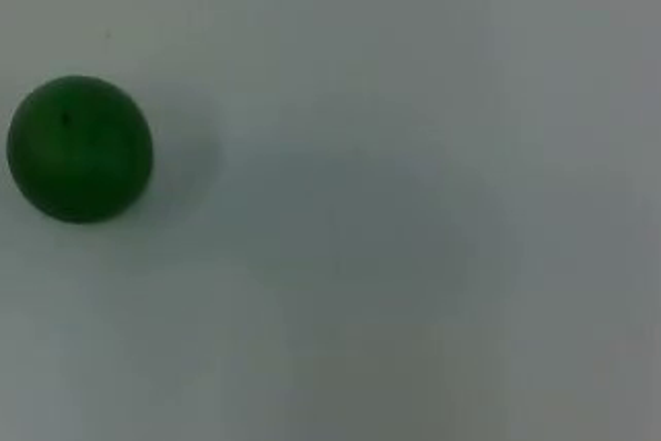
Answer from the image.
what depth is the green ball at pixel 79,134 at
Approximately 14.3 inches.

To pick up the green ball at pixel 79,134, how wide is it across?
That'd be about 1.7 inches.

